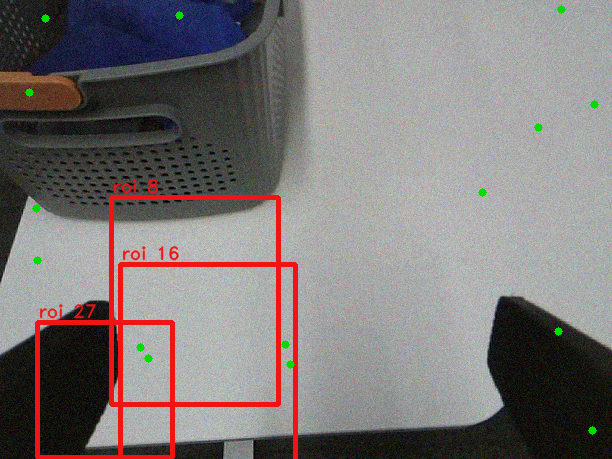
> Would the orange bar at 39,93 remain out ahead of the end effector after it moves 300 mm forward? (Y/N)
N.
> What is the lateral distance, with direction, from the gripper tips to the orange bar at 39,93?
Left by 154 mm.
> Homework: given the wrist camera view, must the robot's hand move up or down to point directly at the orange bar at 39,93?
Up.
